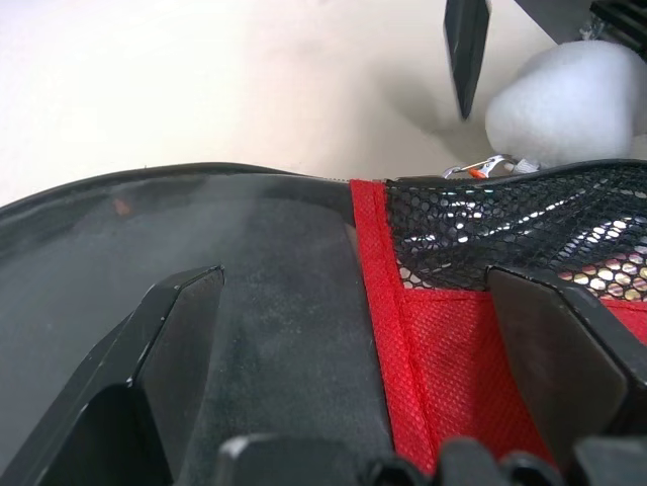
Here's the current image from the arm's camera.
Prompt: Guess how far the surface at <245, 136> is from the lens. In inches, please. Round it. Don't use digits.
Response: eight inches

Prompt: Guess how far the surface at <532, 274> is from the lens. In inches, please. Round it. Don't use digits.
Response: three inches

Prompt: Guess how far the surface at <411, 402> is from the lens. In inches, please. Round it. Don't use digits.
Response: four inches

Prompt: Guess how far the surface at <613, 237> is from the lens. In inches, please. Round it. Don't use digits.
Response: five inches

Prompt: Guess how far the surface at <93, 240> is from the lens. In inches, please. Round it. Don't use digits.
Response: five inches

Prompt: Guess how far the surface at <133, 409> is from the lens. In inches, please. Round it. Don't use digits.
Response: two inches

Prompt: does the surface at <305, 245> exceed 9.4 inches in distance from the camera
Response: no

